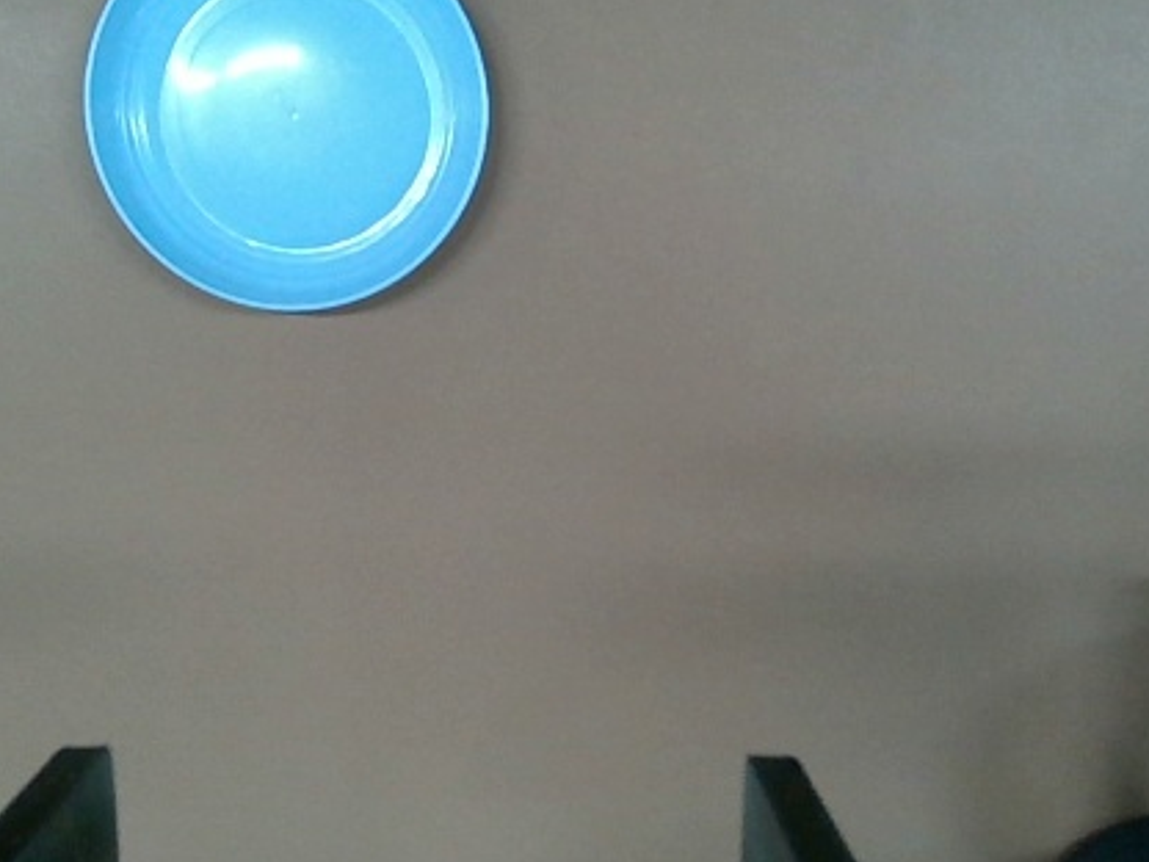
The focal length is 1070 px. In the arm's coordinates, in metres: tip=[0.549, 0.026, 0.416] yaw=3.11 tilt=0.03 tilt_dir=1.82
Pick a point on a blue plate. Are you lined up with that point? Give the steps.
Blue plate: at (285, 70)
Spot straight below the gripper: (474, 386)
Offset right in the picture ≈ -0.092 m
Offset up in the picture ≈ 0.164 m
Picture right, in the arm's axes = (cos(yaw), sin(yaw)) = (cos(3.11), sin(3.11)) = (-1.000, 0.032)
Picture up, in the arm's axes = (-sin(yaw), cos(yaw)) = (-0.032, -1.000)
Move = offset right × picture right + offset up × picture up = -0.092 × (-1.000, 0.032) + 0.164 × (-0.032, -1.000) = (0.087, -0.167) m
Goal = tip + move = (0.549, 0.026) + (0.087, -0.167) = (0.636, -0.141) m
Distance to move = √(0.087² + (-0.167)²) = 0.188 m
Lined up (within 0.02 m)? 0.188 ≥ 0.02, so no
